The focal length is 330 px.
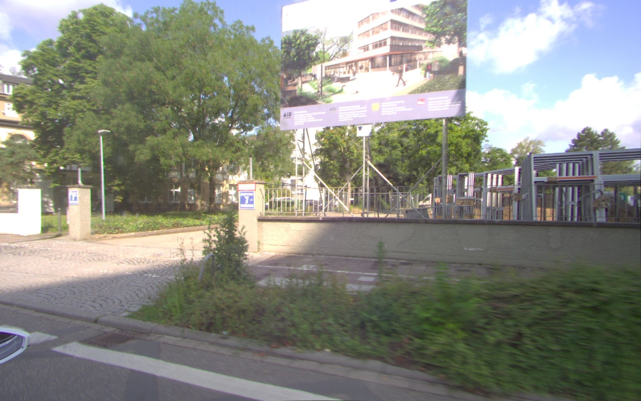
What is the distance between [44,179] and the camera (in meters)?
26.3

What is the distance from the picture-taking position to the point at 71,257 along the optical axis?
933 cm

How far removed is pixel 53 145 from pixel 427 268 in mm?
29246

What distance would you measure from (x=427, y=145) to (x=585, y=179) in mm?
24717

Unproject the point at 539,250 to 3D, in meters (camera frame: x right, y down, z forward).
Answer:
(4.59, 0.88, 6.88)

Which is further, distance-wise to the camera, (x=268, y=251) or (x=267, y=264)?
(x=268, y=251)

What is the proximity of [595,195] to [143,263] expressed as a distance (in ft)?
36.1

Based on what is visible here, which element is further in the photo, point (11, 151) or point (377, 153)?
point (377, 153)

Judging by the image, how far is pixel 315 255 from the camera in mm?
8754

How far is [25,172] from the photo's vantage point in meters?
23.5

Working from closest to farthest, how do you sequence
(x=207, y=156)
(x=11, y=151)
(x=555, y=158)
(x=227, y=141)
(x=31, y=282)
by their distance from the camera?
(x=31, y=282) → (x=555, y=158) → (x=207, y=156) → (x=227, y=141) → (x=11, y=151)

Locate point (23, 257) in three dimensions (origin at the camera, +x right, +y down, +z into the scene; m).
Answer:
(-8.63, 1.40, 9.50)

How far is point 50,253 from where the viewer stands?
9827 millimetres

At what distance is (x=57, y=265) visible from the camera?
8343mm

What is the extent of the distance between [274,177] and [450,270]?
57.9ft

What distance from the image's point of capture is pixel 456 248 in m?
7.47

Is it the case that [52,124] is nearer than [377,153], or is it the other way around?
[52,124]

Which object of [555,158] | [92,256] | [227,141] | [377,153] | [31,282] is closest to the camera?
[31,282]

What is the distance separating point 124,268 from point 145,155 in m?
11.9

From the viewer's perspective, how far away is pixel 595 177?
7539 mm

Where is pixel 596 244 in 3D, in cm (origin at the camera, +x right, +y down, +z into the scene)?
(549, 73, 654)

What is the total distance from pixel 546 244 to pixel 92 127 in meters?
24.0

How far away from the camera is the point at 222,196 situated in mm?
40916
